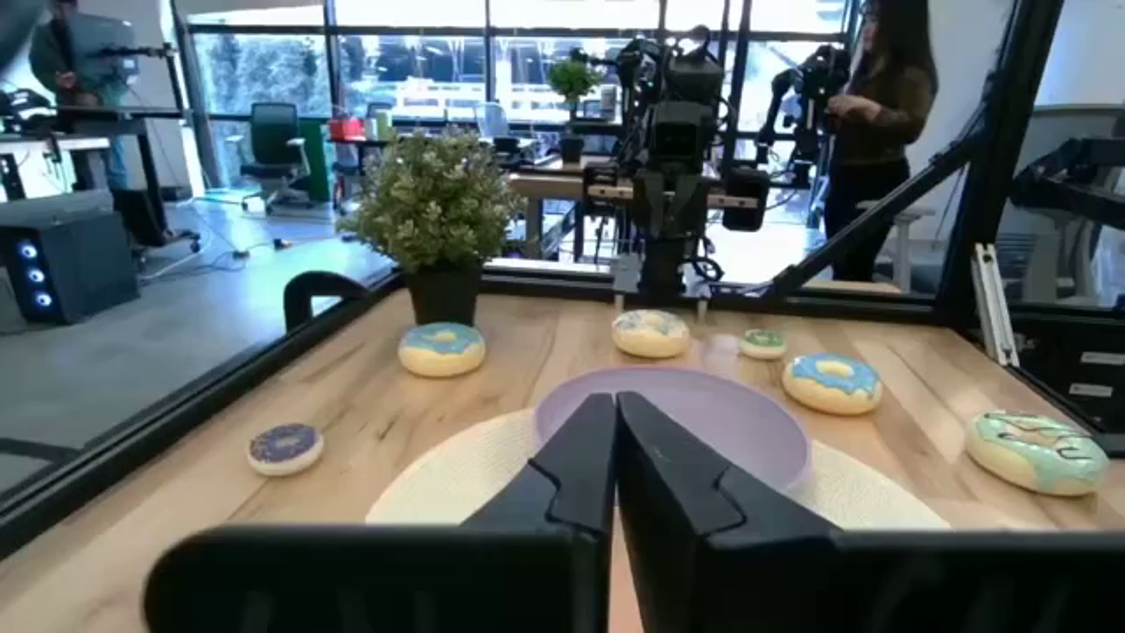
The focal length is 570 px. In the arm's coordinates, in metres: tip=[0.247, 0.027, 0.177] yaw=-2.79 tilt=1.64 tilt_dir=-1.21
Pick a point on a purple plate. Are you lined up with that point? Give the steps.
Purple plate: pixel (744, 424)
Where the gripper would land if lowered vertically: below the image
Offset right in the image ≈ 0.136 m
Offset up in the image ≈ 0.315 m
Image right, in the arm's axes = (cos(yaw), sin(yaw)) = (cos(-2.79), sin(-2.79)) = (-0.939, -0.344)
Image up, in the arm's axes = (-sin(yaw), cos(yaw)) = (0.344, -0.939)
Move = offset right × image right + offset up × image up = 0.136 × (-0.939, -0.344) + 0.315 × (0.344, -0.939) = (-0.019, -0.343) m
Target = tip + move = (0.247, 0.027) + (-0.019, -0.343) = (0.228, -0.316) m
Distance to move = √((-0.019)² + (-0.343)²) = 0.344 m
Lined up (within 0.02 m)? 0.344 ≥ 0.02, so no
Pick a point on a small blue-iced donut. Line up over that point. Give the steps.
Small blue-iced donut: pixel (443, 345)
Where the gripper would land if lowered vertically: below the image
Offset right in the image ≈ -0.124 m
Offset up in the image ≈ 0.410 m
Image right, in the arm's axes = (cos(yaw), sin(yaw)) = (cos(-2.79), sin(-2.79)) = (-0.939, -0.344)
Image up, in the arm's axes = (-sin(yaw), cos(yaw)) = (0.344, -0.939)
Move = offset right × image right + offset up × image up = -0.124 × (-0.939, -0.344) + 0.410 × (0.344, -0.939) = (0.257, -0.342) m
Target = tip + move = (0.247, 0.027) + (0.257, -0.342) = (0.504, -0.315) m
Distance to move = √(0.257² + (-0.342)²) = 0.428 m
Lined up already (within 0.02 m)? 0.428 ≥ 0.02, so no
